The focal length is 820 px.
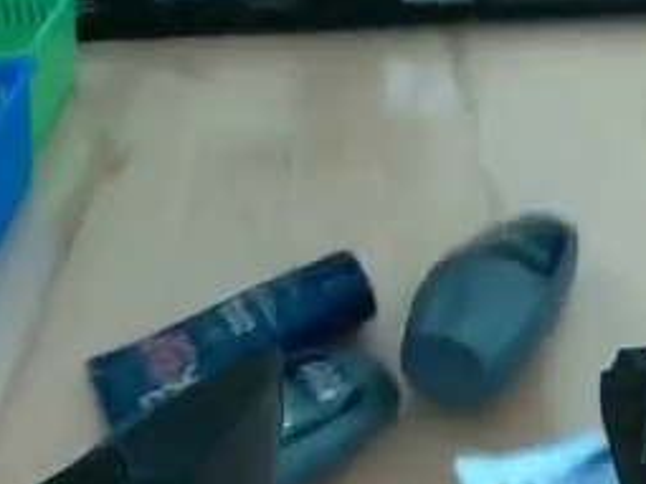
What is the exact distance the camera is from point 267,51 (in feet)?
1.668

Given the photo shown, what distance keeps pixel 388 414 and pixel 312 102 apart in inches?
9.22

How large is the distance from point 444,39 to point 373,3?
0.166 ft

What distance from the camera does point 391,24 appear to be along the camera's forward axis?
20.63 inches

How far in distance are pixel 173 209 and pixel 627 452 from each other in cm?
30.3

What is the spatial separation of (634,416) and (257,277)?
0.250 m

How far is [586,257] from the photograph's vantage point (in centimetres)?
33.8

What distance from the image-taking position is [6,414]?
28.5 cm

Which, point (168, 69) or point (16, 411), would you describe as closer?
point (16, 411)

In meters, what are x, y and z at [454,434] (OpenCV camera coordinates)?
(0.043, 0.063, 0.267)

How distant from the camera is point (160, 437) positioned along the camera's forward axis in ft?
0.255

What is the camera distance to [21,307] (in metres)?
0.328

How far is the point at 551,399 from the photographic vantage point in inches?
10.90

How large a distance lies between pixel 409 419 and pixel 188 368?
0.250 feet

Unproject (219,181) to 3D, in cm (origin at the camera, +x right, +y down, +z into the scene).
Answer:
(-4.9, -2.9, 39.6)

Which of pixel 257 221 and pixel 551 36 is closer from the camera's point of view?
pixel 257 221

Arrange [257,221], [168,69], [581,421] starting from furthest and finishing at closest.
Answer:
[168,69]
[257,221]
[581,421]

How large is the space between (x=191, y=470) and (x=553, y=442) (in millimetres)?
214

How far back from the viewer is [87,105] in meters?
0.463

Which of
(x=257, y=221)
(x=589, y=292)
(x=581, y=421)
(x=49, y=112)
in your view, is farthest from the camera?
(x=49, y=112)

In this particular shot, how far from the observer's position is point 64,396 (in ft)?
0.950

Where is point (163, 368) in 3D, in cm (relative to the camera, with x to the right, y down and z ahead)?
(-5.3, 4.3, 28.1)
